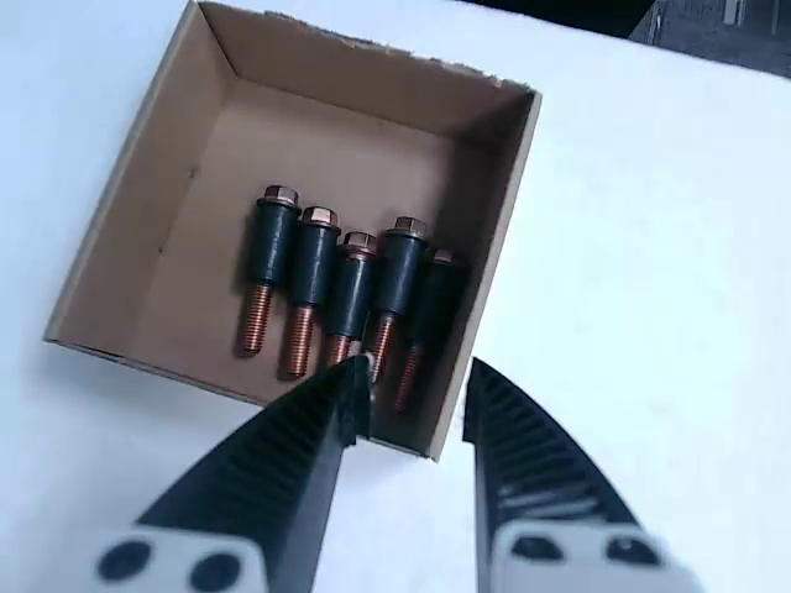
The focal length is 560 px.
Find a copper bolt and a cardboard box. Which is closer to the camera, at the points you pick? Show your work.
Copper bolt: pixel (260, 299), depth ≈ 24.6 cm
Cardboard box: pixel (380, 132), depth ≈ 27.3 cm
Compare the depths: 24.6 < 27.3
Closer to the camera: copper bolt
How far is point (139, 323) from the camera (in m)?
0.250
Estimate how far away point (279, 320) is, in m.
0.251
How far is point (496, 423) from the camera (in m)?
0.108
